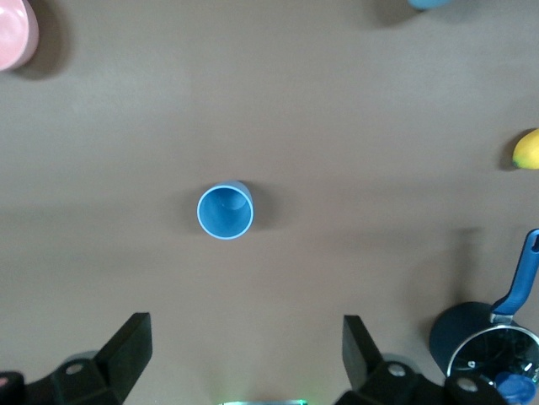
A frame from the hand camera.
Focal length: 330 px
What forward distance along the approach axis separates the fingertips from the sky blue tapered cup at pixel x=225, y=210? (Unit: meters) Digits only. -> 0.390
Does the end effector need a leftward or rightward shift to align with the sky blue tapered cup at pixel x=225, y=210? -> left
